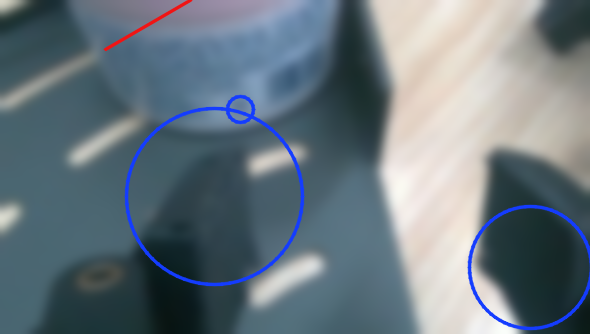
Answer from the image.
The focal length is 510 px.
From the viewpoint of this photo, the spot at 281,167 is 17.1 cm away.
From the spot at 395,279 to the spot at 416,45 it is 10.2 cm.
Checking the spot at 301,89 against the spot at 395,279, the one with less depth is the spot at 395,279.
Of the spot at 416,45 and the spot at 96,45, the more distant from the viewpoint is the spot at 416,45.
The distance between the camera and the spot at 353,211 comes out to 16.1 cm.
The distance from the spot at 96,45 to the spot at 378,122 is 9.0 cm.
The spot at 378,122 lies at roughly 15.6 cm from the camera.
